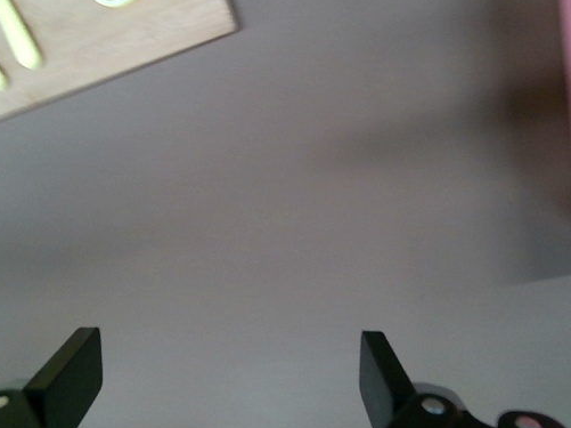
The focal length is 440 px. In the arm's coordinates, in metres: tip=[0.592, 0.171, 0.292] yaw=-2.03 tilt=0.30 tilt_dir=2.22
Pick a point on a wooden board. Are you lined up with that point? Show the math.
Wooden board: pixel (92, 42)
Going straight down, the gripper lands at: (289, 128)
Offset right in the picture ≈ -0.183 m
Offset up in the picture ≈ 0.082 m
Picture right, in the arm's axes = (cos(yaw), sin(yaw)) = (cos(-2.03), sin(-2.03)) = (-0.443, -0.896)
Picture up, in the arm's axes = (-sin(yaw), cos(yaw)) = (0.896, -0.443)
Move = offset right × picture right + offset up × picture up = -0.183 × (-0.443, -0.896) + 0.082 × (0.896, -0.443) = (0.155, 0.128) m
New position = tip + move = (0.592, 0.171) + (0.155, 0.128) = (0.747, 0.299) m
Length of the move = √(0.155² + 0.128²) = 0.201 m
Lined up (within 0.02 m)? 0.201 ≥ 0.02, so no
